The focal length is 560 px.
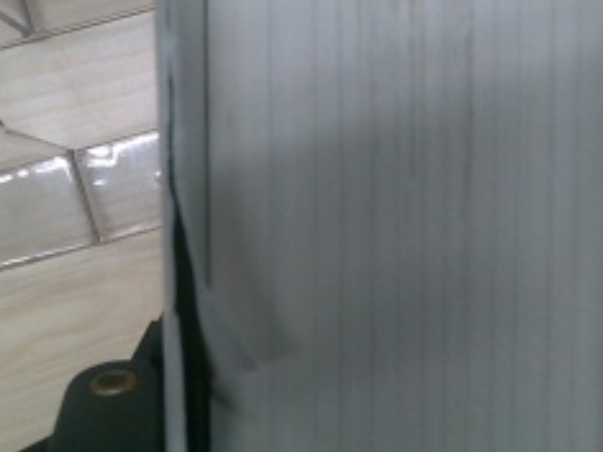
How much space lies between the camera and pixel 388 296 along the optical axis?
6.6cm

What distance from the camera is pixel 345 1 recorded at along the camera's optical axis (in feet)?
0.211

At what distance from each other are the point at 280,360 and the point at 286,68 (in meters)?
0.034

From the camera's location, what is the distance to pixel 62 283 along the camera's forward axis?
0.894ft

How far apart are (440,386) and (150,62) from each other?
24.1cm

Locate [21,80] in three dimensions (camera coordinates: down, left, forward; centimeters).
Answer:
(-6.9, 13.3, 26.4)

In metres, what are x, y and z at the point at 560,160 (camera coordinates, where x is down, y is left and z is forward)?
(-0.008, -0.030, 0.065)

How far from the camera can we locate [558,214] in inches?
2.57

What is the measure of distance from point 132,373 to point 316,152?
40 mm

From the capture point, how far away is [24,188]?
0.267m

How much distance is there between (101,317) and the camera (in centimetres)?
27.5

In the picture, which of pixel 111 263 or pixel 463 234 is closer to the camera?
pixel 463 234

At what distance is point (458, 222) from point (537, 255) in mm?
10

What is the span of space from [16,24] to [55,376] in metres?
0.171

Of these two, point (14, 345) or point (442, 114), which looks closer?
point (442, 114)

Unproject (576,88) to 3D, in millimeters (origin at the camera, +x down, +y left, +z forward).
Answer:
(-16, -31, 65)

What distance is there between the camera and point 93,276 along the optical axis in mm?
273

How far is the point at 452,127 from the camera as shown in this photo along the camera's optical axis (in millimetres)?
65

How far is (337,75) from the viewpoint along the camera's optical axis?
0.213ft

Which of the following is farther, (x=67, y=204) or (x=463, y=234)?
(x=67, y=204)
